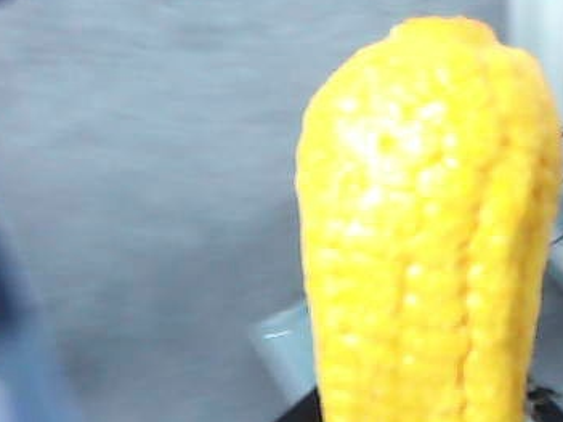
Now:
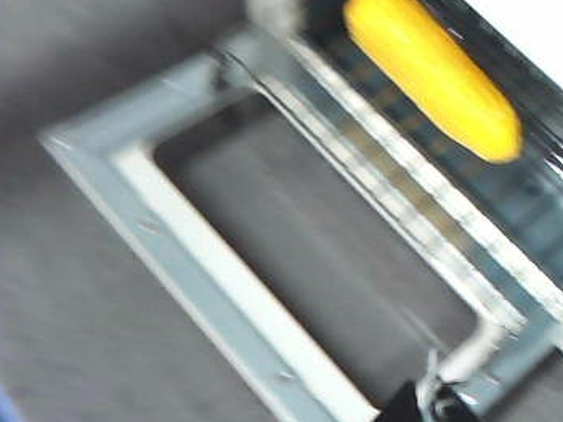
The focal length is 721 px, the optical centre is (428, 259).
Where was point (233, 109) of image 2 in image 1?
hidden
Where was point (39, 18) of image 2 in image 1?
[260, 168]
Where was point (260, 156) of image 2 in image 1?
hidden
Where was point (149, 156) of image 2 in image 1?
hidden
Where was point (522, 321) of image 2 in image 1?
out of view
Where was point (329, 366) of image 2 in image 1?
out of view
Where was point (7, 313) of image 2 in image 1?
out of view
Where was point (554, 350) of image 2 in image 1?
out of view
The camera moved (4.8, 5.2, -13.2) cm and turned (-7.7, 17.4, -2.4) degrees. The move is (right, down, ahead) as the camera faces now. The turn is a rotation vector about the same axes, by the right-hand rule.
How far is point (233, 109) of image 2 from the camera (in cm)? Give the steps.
Match in image 1: hidden, so can't triangulate
Depth by eye ~ 51.9 cm
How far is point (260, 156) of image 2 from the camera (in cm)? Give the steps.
Match in image 1: hidden, so can't triangulate
Depth by eye ~ 50.7 cm
